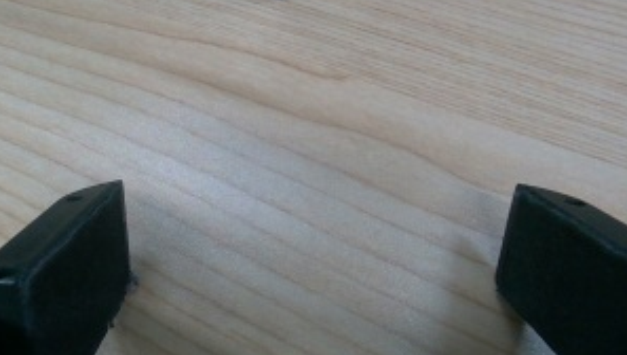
Q: How much distance separates the camera from pixel <39, 263> in centimeters?
A: 6
Q: Where along the depth axis is pixel <248, 260>, counting from the camera in centimeters?
A: 10
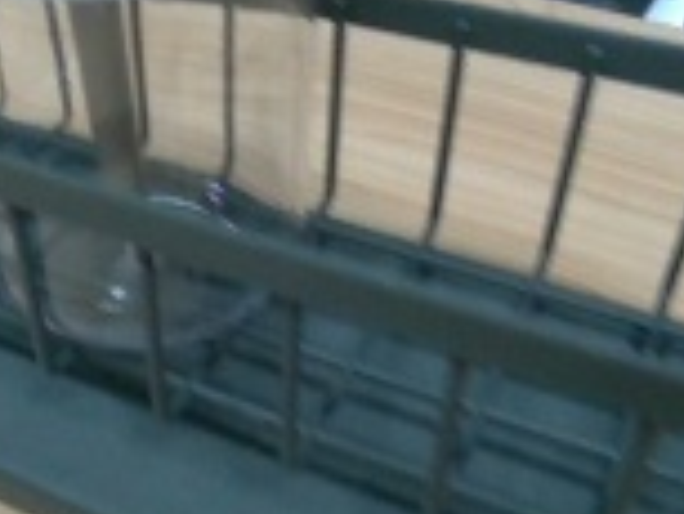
Q: How much distance separates the camera from pixel <552, 100> in centimeters?
A: 37
Q: Where along the depth axis is pixel <637, 122>, counting from the camera in centimeters?
A: 36
